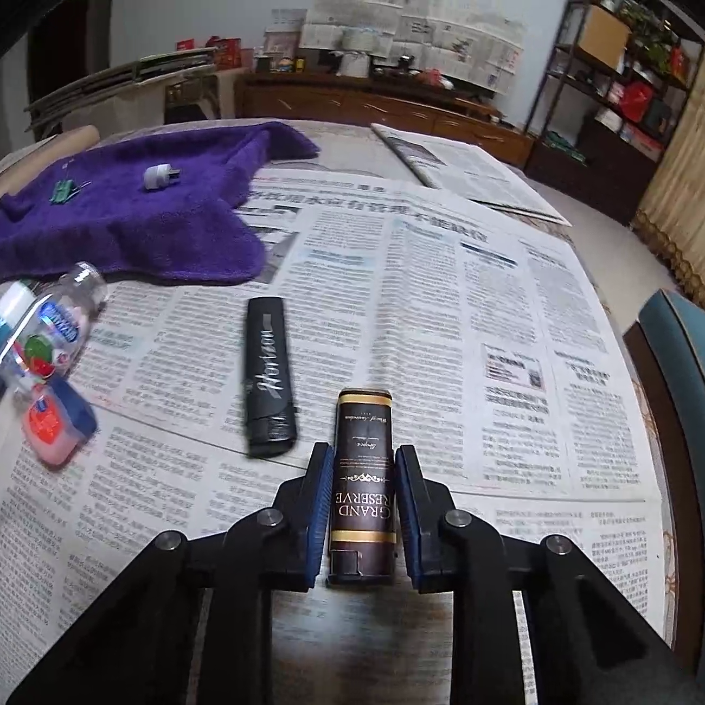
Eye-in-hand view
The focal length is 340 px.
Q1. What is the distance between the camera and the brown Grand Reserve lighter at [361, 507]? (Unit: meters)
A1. I'd estimate 0.106m.

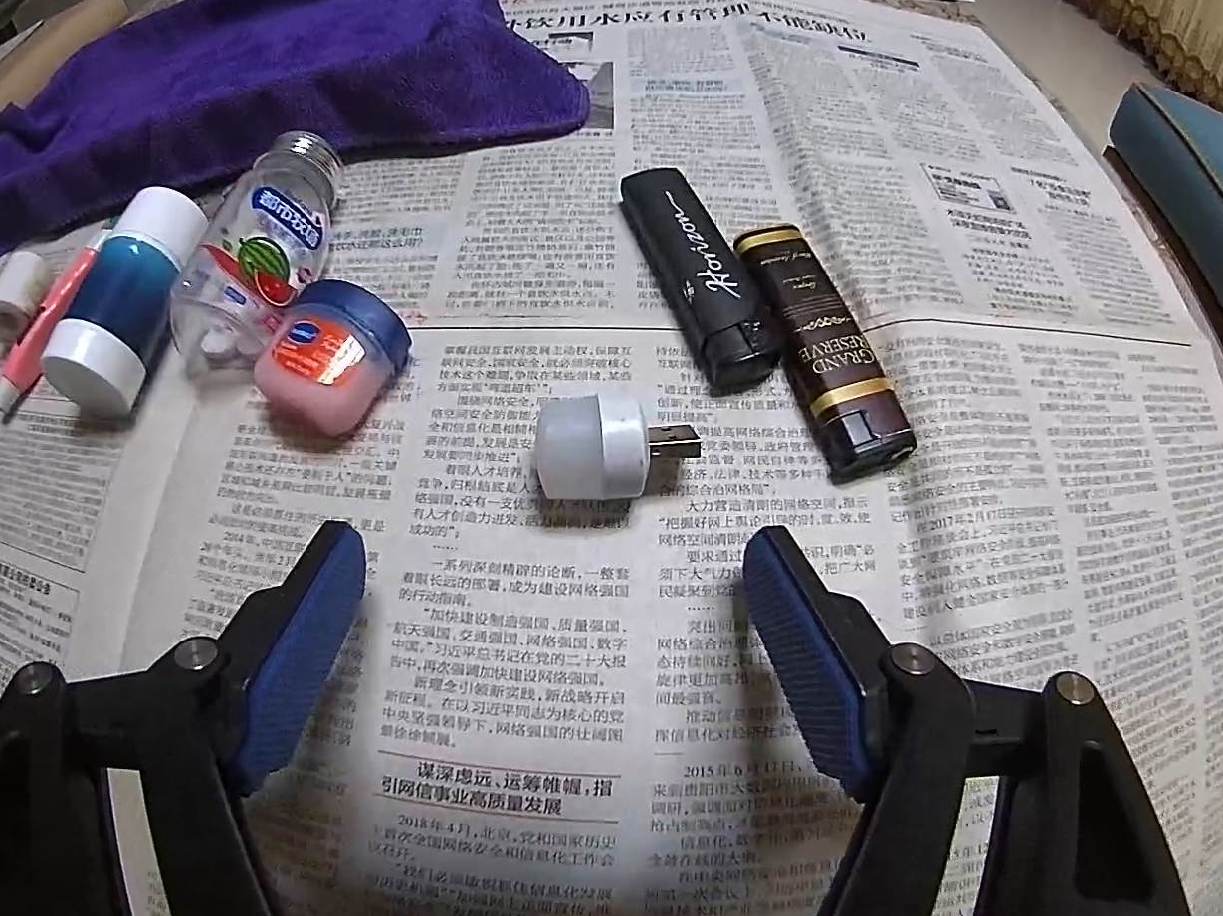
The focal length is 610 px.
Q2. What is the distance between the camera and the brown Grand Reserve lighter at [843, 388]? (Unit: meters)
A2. I'd estimate 0.140m.

